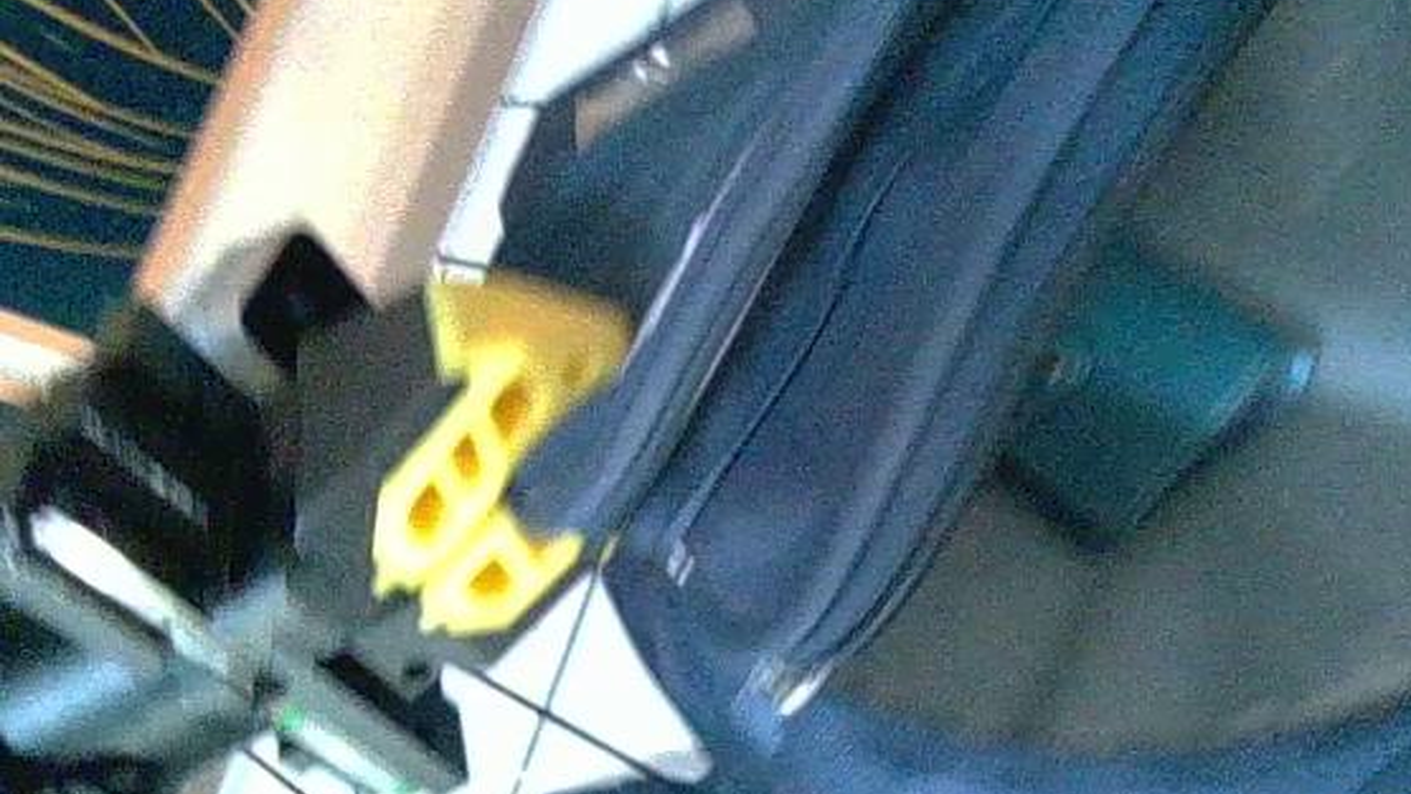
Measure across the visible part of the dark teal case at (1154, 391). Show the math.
Actual span ≈ 7.0 cm
Endpoints: (1069, 523), (1219, 294)
Span in pixels = √((1219 − 1069)² + (523 − 294)²) = 274 px
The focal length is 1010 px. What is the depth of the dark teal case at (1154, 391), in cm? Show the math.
Distance from the camera = focal length × actual span / span in pixels = 1010 × 7.0 / 274 = 25.8 cm
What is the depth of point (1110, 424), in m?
0.257
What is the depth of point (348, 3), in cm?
57.6
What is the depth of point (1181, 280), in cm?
26.1
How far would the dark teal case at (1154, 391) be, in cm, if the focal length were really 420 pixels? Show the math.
Distance from the camera = focal length × actual span / span in pixels = 420 × 7.0 / 274 = 10.7 cm
